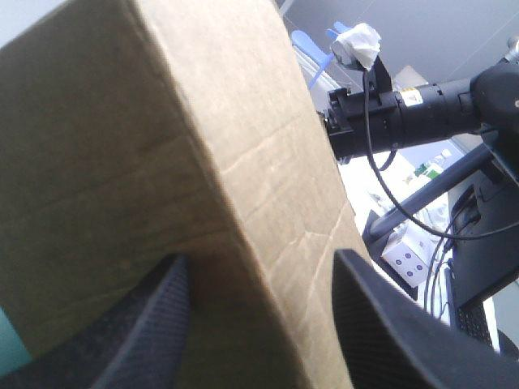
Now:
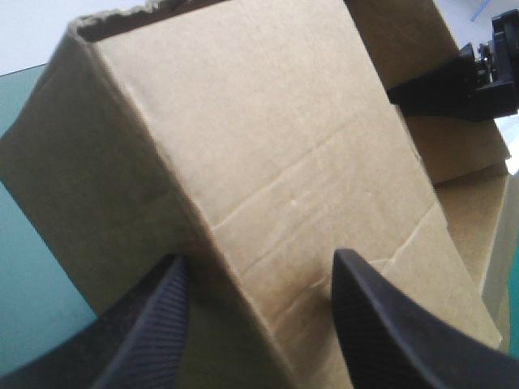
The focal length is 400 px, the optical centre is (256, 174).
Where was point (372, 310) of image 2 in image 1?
on the gripper
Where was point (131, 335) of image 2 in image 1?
on the gripper
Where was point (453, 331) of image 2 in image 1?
on the gripper
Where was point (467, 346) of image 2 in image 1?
on the gripper
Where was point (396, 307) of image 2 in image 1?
on the gripper
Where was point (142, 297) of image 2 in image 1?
on the gripper
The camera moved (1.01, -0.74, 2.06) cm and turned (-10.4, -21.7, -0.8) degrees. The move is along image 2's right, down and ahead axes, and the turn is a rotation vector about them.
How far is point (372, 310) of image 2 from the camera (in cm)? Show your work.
In image 1: it moves with the camera, so can't triangulate
Estimated depth ≈ 8.5 cm
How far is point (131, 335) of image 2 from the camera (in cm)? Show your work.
In image 1: it moves with the camera, so can't triangulate
Estimated depth ≈ 7.5 cm
